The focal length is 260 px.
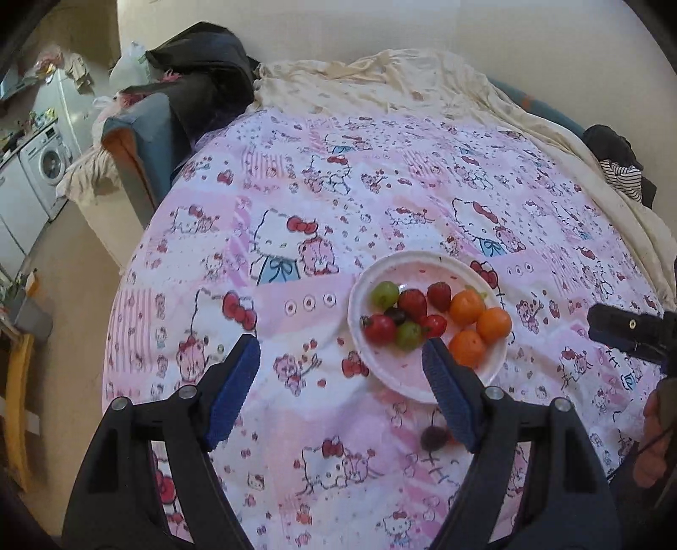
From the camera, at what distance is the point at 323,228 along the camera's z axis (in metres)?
0.361

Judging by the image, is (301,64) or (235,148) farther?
(301,64)

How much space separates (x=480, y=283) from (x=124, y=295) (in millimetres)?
459

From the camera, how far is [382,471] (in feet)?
0.604

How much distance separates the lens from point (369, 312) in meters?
0.291

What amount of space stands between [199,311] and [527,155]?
96.3 cm

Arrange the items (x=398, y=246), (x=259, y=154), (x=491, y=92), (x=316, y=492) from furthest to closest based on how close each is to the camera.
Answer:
(x=491, y=92)
(x=259, y=154)
(x=398, y=246)
(x=316, y=492)

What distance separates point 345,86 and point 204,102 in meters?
0.652

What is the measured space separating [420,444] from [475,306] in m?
0.168

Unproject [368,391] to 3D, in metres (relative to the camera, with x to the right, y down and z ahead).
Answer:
(0.028, 0.117, 0.234)

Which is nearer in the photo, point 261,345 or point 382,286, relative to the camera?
point 261,345

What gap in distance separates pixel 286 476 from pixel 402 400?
5.33 inches

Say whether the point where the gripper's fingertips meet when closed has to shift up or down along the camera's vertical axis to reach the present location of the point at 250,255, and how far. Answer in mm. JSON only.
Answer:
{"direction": "up", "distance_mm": 55}

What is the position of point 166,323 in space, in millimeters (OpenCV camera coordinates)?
(-194, 58, 240)

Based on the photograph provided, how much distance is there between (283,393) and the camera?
8.60 inches

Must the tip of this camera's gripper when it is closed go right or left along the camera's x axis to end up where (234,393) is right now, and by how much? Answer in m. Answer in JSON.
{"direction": "left", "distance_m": 0.038}

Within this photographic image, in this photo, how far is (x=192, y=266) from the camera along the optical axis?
0.278 meters

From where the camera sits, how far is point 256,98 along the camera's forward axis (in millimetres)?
809

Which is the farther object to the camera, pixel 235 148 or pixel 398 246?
pixel 235 148

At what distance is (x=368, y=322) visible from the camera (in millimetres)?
266

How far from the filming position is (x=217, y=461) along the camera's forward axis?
0.545ft

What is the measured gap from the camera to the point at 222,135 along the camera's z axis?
42.0cm

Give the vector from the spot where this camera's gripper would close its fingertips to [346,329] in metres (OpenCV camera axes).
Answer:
(0.007, 0.027, 0.144)

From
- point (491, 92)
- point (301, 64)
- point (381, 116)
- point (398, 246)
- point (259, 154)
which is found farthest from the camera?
point (301, 64)

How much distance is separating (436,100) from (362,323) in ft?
3.780

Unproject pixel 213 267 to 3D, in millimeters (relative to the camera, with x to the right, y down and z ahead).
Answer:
(-151, -5, 286)

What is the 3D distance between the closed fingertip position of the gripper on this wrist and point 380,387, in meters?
0.141
